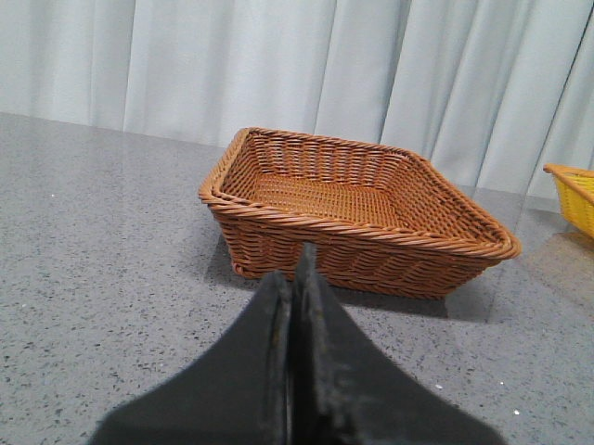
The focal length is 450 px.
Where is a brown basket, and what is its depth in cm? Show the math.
Pixel: (394, 231)
Opposite edges: (200, 196), (509, 233)
Apparent size = √((509 − 200)² + (233 − 196)²) = 311 px
True size ≈ 23.5 cm
Distance from the camera = focal length × true size ÷ apparent size = 450 × 23.5 ÷ 311 = 34.0 cm
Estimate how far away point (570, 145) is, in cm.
80.4
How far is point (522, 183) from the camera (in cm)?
82.3
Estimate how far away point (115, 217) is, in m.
0.430
